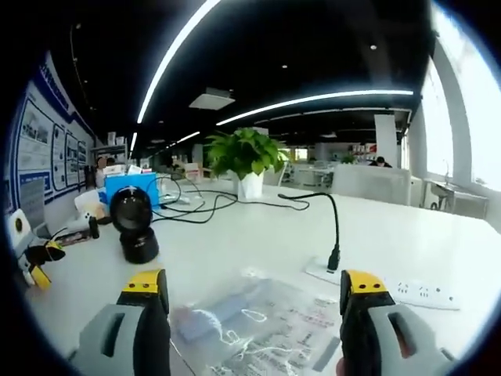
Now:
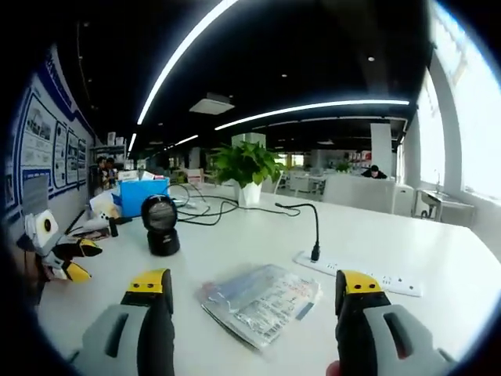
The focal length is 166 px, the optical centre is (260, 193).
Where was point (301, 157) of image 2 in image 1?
[305, 150]
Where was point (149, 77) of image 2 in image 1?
[146, 74]
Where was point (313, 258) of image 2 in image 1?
[330, 267]
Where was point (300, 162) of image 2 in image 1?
[304, 156]
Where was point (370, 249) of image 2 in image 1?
[396, 249]
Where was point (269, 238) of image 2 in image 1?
[272, 238]
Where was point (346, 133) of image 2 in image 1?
[350, 125]
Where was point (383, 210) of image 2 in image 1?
[397, 202]
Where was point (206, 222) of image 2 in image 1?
[197, 219]
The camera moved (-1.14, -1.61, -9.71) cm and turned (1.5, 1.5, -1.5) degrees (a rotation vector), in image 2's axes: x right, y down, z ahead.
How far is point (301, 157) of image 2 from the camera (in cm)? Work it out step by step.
Same point in image 1: (305, 150)
Lens distortion: small
Without the rotation = (305, 150) rotated by (-1.5, -1.5, 1.5) degrees = (301, 156)
Disparity in y = 156 - 157 = -1 px, too small to triangulate
Depth ≈ 516.4 cm
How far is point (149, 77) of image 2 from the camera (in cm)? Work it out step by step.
Same point in image 1: (146, 74)
Lens distortion: too large to triangulate
Depth ≈ 206.8 cm
